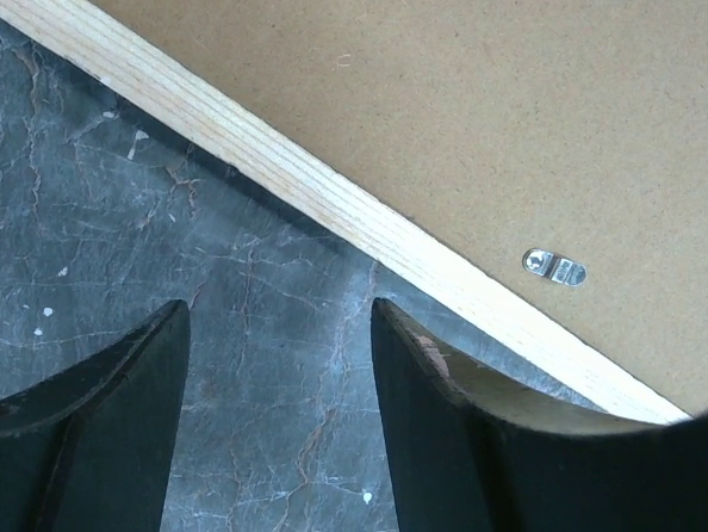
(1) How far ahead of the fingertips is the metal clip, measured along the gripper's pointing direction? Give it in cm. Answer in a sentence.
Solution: I'd say 1.9 cm.
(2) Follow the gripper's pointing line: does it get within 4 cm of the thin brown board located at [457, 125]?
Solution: no
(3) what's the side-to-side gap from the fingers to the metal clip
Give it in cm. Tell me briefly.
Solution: 9.2 cm to the right or so.
